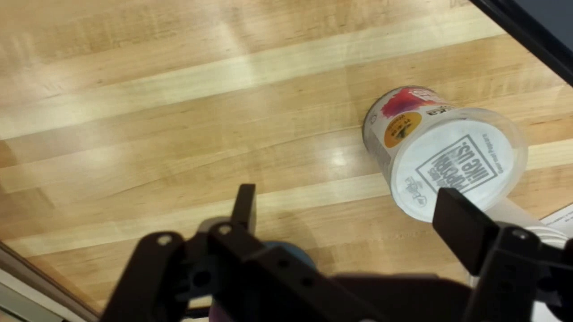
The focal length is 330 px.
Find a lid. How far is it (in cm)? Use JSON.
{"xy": [456, 155], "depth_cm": 20.4}
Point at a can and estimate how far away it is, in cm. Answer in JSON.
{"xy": [438, 144], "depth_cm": 20.0}
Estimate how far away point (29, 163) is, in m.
0.309
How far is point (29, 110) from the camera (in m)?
0.285
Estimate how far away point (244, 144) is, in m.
0.302
